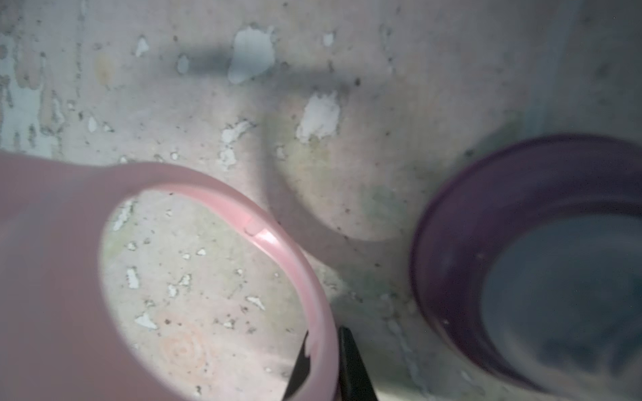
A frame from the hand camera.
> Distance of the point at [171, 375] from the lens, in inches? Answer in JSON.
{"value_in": 5.0}
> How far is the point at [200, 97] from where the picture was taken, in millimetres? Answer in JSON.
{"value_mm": 96}
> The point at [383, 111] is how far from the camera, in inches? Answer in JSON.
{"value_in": 3.1}
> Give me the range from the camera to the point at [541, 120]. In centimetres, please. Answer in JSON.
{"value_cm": 6.6}
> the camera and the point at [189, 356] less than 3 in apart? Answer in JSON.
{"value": false}
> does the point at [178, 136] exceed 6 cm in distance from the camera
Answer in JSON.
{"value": true}
